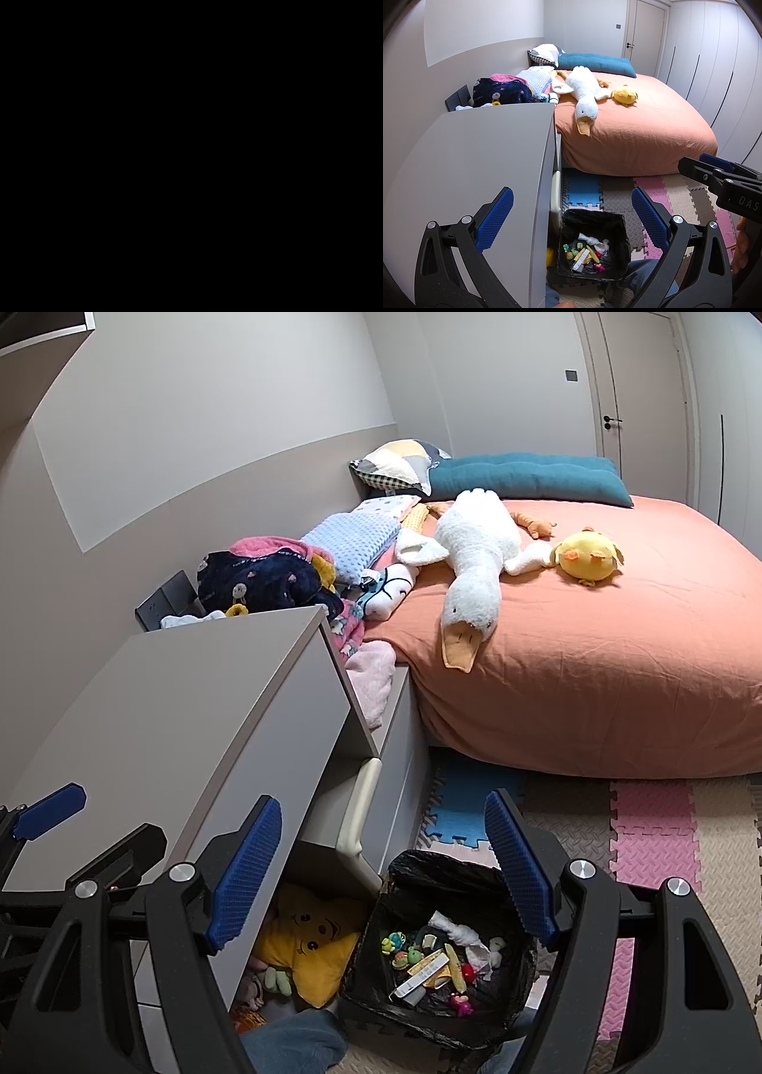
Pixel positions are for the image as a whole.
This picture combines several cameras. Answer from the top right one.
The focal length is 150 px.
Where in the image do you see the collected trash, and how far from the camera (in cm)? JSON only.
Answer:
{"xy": [587, 253], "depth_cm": 68.0}

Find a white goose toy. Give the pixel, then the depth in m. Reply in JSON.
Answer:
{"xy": [584, 95], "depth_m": 0.919}

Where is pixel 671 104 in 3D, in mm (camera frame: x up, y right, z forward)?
(474, 981, 1174)

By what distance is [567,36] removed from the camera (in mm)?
2126

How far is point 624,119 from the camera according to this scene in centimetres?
89.6

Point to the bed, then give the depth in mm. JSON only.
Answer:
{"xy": [643, 133], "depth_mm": 859}

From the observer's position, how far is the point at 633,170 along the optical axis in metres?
1.040

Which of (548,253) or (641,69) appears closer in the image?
(548,253)

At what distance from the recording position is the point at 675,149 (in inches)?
35.21

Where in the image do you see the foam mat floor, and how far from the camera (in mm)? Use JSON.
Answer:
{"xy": [622, 201], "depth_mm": 972}

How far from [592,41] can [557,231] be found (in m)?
2.990

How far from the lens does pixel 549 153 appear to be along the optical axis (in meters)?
0.350

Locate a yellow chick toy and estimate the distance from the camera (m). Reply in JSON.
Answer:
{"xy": [624, 95], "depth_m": 1.017}

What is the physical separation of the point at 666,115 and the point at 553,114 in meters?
1.046

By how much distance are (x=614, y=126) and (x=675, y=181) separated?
2.748ft

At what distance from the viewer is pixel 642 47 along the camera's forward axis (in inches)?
88.83

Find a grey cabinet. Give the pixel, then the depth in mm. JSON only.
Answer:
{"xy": [478, 166], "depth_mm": 240}

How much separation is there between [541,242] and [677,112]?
1421 millimetres

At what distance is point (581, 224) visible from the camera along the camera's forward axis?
746mm

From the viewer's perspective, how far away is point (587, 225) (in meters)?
0.763

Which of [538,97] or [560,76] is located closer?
[538,97]

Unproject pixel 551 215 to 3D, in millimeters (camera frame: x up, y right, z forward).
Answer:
(-247, -84, 524)

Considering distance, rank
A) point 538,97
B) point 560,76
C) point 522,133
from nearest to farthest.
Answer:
point 522,133 < point 538,97 < point 560,76
